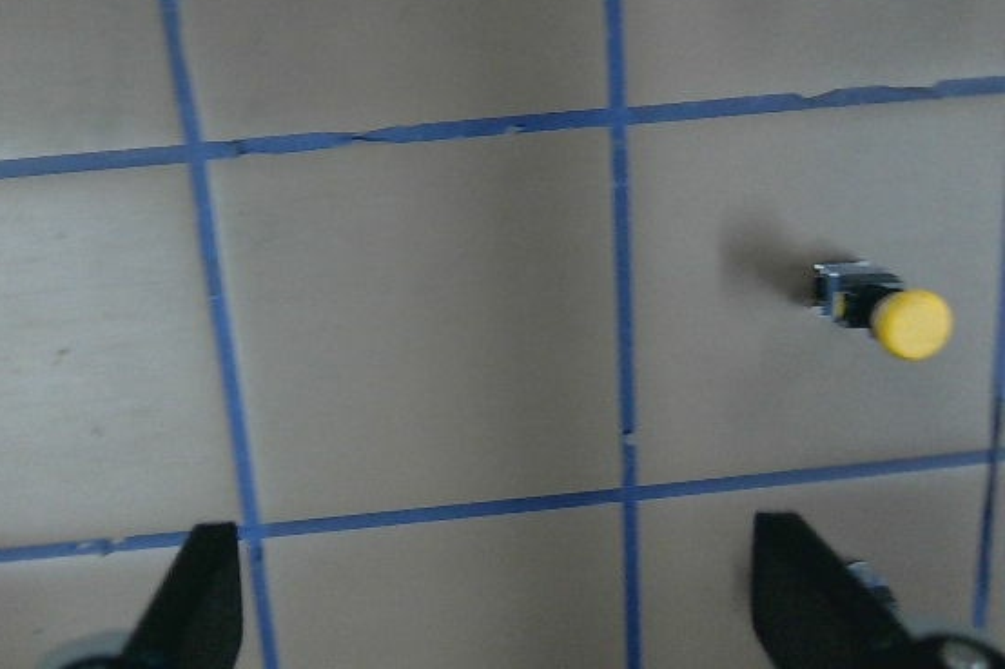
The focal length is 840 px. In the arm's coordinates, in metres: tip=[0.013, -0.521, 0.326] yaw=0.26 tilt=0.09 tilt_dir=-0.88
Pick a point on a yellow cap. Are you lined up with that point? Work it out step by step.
Yellow cap: at (909, 319)
Where the gripper would land: (428, 233)
Offset right in the picture ≈ 0.250 m
Offset up in the picture ≈ -0.041 m
Picture right, in the arm's axes = (cos(yaw), sin(yaw)) = (cos(0.26), sin(0.26)) = (0.966, 0.257)
Picture up, in the arm's axes = (-sin(yaw), cos(yaw)) = (-0.257, 0.966)
Move = offset right × picture right + offset up × picture up = 0.250 × (0.966, 0.257) + (-0.041) × (-0.257, 0.966) = (0.252, 0.025) m
New position = tip + move = (0.013, -0.521) + (0.252, 0.025) = (0.265, -0.496) m
Distance to move = √(0.252² + 0.025²) = 0.253 m
Lined up (within 0.02 m)? 0.253 ≥ 0.02, so no
